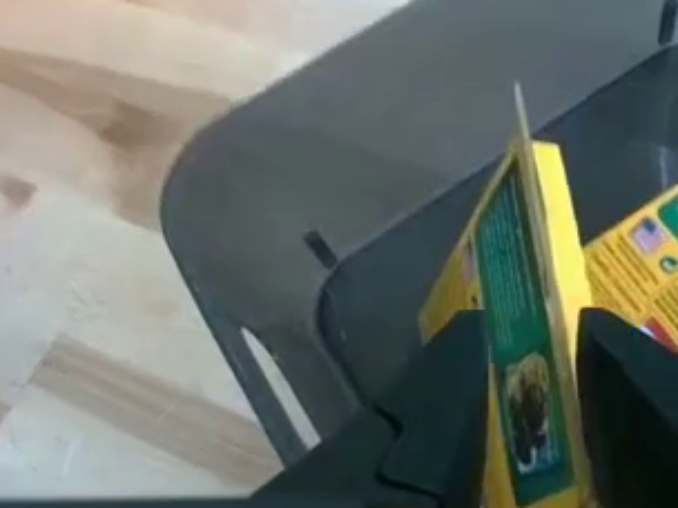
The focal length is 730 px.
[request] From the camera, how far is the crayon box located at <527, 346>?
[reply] 12.1 centimetres.
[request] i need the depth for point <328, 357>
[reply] 23.7 centimetres.
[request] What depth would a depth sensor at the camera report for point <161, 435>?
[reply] 24.2 centimetres.
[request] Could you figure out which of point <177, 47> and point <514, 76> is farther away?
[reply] Point <177, 47>.
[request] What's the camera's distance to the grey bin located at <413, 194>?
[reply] 24.3 centimetres.
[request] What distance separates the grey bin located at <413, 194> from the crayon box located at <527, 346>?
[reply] 12.7 centimetres.
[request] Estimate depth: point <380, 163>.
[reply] 22.1 centimetres.
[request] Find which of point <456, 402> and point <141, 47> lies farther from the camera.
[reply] Point <141, 47>.
